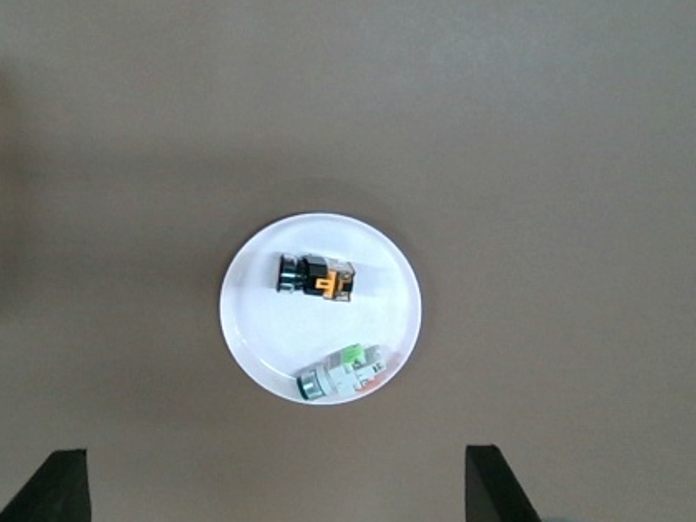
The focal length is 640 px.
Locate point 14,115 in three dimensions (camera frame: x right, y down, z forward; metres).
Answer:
(-0.303, -0.132, 0.559)

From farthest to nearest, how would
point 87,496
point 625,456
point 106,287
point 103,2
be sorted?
point 625,456 > point 106,287 > point 103,2 > point 87,496

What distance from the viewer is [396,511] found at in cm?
66.3

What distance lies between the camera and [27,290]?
0.600 metres

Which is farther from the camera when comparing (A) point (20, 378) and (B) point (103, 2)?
(A) point (20, 378)

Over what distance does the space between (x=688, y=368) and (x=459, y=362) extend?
217 mm

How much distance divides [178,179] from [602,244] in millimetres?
392

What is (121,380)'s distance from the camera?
0.625 meters

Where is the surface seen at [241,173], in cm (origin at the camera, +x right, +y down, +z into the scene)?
(-9.7, -8.0, 57.7)

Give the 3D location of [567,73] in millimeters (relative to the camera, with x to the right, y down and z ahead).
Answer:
(191, -164, 558)

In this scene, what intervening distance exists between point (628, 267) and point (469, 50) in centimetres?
24.8

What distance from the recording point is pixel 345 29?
545mm

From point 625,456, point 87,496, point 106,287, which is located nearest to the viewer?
point 87,496

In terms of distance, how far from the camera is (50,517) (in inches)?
5.06

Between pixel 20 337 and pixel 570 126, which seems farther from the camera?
pixel 20 337

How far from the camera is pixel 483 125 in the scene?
0.568 metres

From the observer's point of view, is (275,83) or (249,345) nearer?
(275,83)

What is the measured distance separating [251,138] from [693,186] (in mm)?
400

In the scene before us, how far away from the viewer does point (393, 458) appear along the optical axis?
2.127 ft

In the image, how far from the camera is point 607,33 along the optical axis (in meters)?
0.550

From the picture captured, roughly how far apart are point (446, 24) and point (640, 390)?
1.283ft

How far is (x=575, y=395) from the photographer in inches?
24.94

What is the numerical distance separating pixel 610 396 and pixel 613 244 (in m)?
0.151
